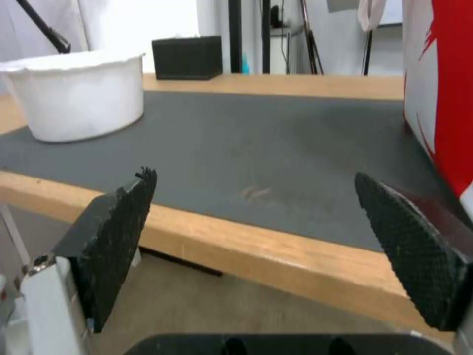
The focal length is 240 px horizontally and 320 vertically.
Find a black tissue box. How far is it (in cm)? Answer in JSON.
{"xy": [181, 58], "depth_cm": 76.7}
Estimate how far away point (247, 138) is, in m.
0.38
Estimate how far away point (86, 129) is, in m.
0.39
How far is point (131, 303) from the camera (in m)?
1.14
